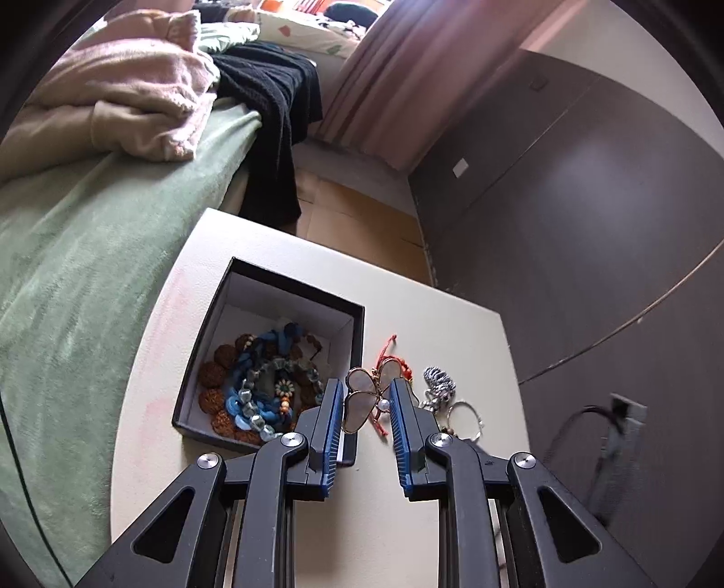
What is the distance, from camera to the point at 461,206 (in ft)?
3.540

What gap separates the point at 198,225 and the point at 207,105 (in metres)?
0.290

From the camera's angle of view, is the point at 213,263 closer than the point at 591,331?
Yes

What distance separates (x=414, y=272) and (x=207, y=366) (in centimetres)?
101.9

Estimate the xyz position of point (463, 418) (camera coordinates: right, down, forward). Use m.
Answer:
(0.106, 0.112, 0.271)

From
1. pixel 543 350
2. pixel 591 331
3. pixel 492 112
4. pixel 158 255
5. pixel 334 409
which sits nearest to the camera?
pixel 334 409

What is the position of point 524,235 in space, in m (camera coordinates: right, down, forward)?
(0.512, -0.253, 0.762)

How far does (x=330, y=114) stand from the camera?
3.786 ft

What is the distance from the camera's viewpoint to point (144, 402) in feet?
0.447

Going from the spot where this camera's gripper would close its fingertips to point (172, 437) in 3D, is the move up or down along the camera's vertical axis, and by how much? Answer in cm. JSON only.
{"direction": "down", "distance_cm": 4.6}

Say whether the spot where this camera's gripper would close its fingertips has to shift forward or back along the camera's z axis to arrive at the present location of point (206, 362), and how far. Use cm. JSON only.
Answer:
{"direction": "forward", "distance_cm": 3.3}

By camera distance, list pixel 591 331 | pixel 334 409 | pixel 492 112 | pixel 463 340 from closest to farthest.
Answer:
pixel 334 409
pixel 463 340
pixel 591 331
pixel 492 112

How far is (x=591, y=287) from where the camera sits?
20.68 inches

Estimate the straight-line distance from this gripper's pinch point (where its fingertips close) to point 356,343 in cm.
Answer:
6.2

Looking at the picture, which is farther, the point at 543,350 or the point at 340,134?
the point at 340,134

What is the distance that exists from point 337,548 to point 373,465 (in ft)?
0.251

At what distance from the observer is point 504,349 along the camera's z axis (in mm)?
370

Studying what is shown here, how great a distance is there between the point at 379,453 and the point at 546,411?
58.7cm

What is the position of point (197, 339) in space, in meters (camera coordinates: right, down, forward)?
(-0.092, 0.014, 0.134)

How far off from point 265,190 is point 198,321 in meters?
0.582

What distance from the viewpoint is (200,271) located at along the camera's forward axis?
0.207 meters

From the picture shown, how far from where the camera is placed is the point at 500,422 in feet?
0.963

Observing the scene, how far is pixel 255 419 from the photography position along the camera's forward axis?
0.148 metres

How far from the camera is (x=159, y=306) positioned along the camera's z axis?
173 mm

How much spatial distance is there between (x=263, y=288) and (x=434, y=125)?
4.903ft

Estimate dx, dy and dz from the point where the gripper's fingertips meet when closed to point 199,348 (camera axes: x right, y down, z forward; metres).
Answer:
(-0.092, -0.016, 0.006)

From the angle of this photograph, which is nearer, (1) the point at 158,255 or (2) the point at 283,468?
(2) the point at 283,468
